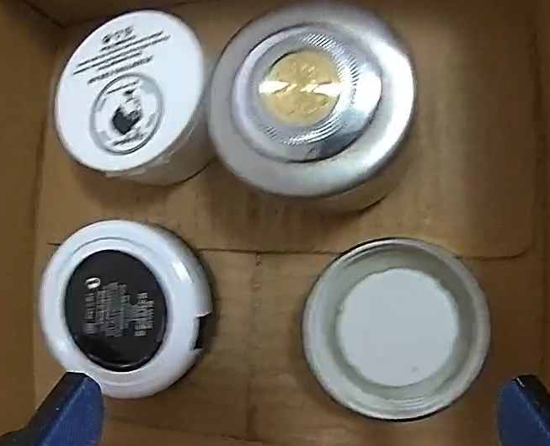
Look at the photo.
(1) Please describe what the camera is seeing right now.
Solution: Four round containers or lids are spread out, seen from above. Two are mostly white with printed labels, one is shiny silver with a gold-coloured centre, and one has a pale rim around a white disc. Two dark blue gripper tips show at the bottom corners.
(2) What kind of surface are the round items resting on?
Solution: They are resting on brown cardboard.
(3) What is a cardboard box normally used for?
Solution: It is used for storing or carrying things.
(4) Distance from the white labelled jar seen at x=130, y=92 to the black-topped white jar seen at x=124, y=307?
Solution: ~8.7 centimeters
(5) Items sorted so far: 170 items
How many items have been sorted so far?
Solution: 170 items
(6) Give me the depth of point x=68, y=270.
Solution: Maybe 21.0 centimeters.
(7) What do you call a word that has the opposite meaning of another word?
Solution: An antonym
